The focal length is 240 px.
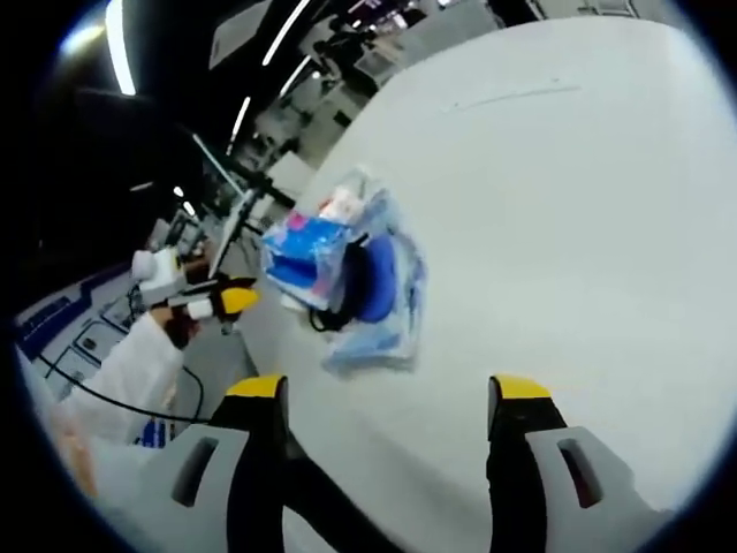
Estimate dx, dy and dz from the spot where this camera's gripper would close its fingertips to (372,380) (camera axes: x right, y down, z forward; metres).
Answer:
(-0.020, 0.053, 0.092)

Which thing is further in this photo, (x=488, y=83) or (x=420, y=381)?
(x=488, y=83)

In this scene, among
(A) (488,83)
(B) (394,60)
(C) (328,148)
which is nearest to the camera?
(A) (488,83)

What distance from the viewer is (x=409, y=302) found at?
0.740 feet

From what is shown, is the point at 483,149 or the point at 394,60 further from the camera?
the point at 394,60

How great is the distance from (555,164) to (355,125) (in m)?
0.731

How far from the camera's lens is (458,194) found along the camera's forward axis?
0.257 m

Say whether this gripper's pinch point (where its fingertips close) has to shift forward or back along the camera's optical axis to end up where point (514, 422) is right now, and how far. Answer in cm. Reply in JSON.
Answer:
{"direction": "back", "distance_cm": 6.7}

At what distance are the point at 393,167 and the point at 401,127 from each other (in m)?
0.150

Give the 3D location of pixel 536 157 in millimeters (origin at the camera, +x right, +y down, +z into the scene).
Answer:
(164, -119, 202)

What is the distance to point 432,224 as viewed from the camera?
10.43 inches

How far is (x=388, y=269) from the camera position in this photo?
26.5 cm

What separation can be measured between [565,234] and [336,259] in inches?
8.92

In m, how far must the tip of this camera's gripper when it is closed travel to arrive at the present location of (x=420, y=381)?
0.075

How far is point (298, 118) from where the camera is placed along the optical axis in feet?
12.326

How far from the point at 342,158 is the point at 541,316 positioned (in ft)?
2.022

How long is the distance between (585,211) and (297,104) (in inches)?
190.88

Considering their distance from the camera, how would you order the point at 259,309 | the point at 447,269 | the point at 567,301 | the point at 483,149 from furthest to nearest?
the point at 259,309 > the point at 483,149 > the point at 447,269 > the point at 567,301

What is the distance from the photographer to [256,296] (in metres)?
0.282

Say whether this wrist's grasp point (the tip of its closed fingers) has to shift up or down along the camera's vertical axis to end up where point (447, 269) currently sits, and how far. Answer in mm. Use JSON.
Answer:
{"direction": "up", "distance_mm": 55}

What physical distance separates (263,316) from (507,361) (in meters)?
0.485

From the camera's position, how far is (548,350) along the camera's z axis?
0.131 metres

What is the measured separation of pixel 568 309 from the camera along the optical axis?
0.133 meters

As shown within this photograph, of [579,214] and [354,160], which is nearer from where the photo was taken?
[579,214]

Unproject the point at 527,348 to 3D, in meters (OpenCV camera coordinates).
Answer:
(0.103, 0.056, 0.143)

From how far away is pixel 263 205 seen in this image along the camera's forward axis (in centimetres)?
179.3

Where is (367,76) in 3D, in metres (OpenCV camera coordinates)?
(-0.169, -2.309, 2.253)
